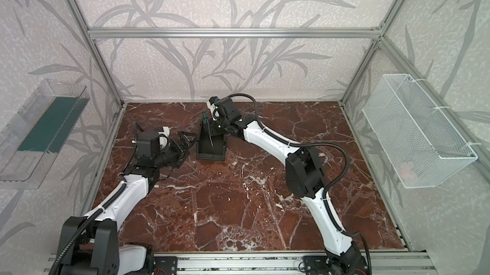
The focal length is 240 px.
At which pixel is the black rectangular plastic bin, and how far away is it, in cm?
(218, 155), 98.0 cm
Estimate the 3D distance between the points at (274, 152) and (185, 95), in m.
0.721
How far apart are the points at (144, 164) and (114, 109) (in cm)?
70.8
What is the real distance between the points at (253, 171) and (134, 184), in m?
0.535
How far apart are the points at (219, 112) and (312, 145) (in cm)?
33.3
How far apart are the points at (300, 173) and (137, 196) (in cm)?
40.9
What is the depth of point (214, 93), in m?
1.212
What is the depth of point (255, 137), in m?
0.709
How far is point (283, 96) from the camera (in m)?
1.268
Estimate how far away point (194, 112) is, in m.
1.194
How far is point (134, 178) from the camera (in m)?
0.597
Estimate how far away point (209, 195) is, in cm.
91.7
